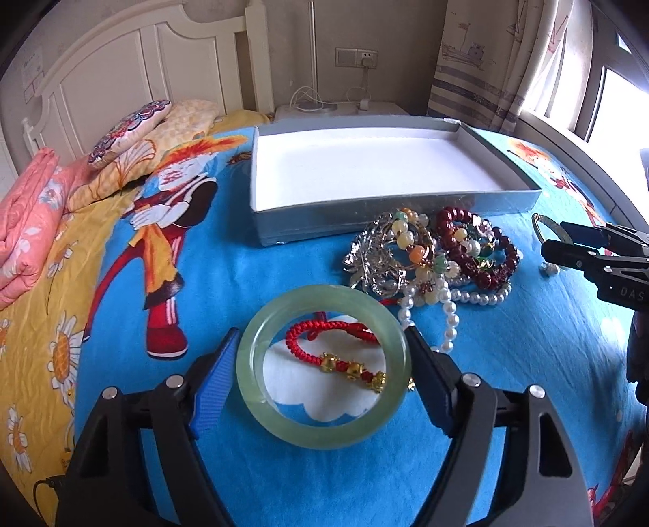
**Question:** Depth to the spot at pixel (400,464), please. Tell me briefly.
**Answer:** Roughly 9.1 centimeters.

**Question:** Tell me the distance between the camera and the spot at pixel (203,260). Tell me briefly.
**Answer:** Depth: 17.1 centimeters.

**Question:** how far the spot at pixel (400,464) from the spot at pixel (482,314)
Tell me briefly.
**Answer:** approx 10.6 centimeters

